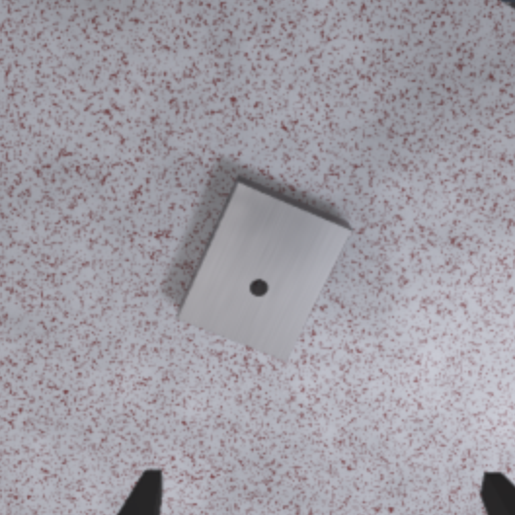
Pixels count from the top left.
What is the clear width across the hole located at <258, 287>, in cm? 0.8
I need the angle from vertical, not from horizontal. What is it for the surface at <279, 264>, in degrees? 90
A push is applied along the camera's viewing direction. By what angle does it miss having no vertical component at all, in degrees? 70
